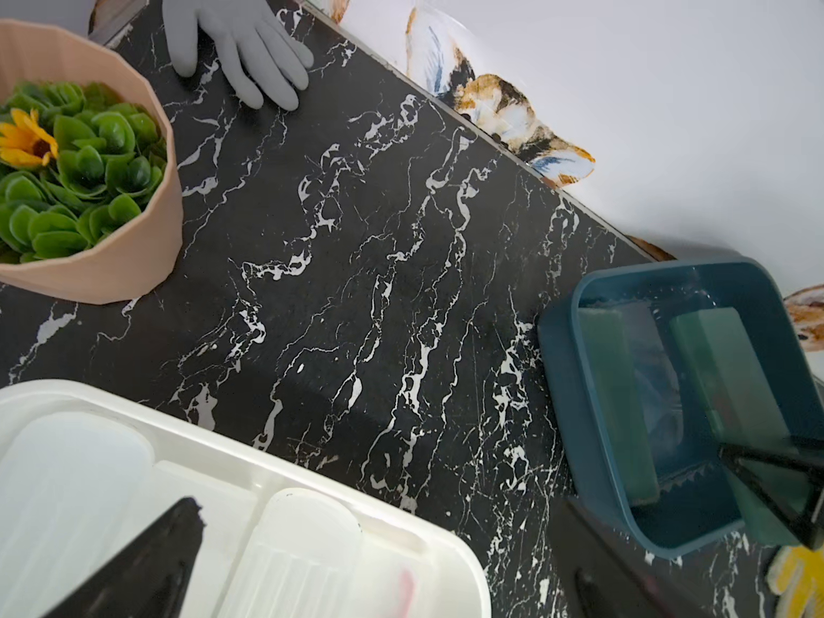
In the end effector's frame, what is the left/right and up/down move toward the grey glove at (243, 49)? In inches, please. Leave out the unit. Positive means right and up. [-5.2, 5.7]
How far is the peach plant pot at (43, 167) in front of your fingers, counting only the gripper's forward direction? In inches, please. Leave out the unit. 5.2
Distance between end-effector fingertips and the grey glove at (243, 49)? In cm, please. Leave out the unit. 41.3
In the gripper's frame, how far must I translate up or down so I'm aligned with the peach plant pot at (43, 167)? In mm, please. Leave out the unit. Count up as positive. 67
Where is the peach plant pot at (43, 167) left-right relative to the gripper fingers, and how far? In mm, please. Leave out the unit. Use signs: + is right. -171
